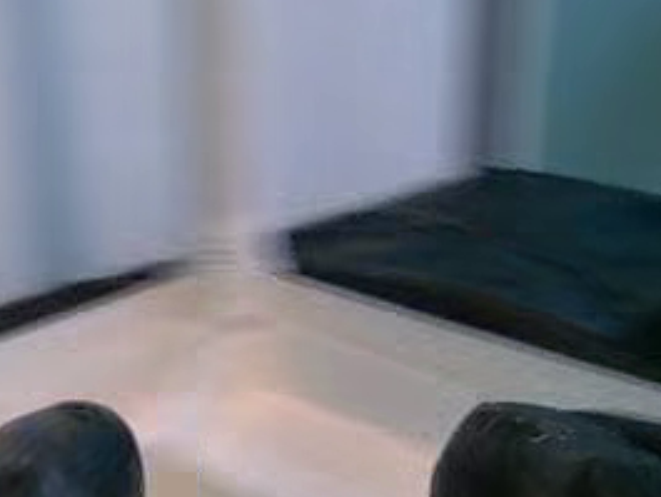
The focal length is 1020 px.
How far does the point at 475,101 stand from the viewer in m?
0.910

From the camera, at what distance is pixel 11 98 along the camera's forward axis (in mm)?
569

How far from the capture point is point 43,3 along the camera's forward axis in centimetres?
57.3

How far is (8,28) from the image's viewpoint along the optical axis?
1.847 feet

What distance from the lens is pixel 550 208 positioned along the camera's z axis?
2.905 feet

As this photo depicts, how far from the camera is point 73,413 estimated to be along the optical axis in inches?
3.84

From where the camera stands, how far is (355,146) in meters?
0.821

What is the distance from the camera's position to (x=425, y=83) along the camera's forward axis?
2.851 ft
